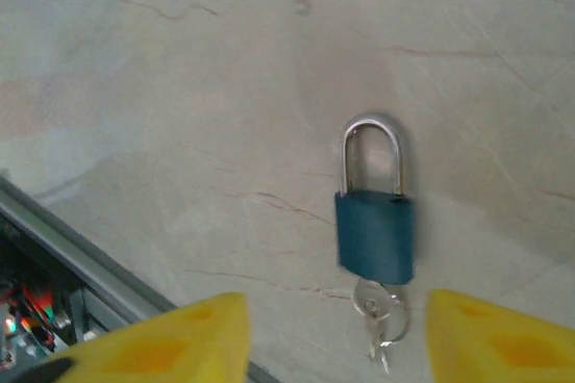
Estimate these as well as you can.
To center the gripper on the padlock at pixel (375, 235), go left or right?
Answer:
right
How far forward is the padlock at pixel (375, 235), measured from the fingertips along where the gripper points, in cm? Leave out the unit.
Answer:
3.0
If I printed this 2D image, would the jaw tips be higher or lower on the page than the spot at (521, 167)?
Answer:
lower
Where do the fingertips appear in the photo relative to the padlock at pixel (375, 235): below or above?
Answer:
below
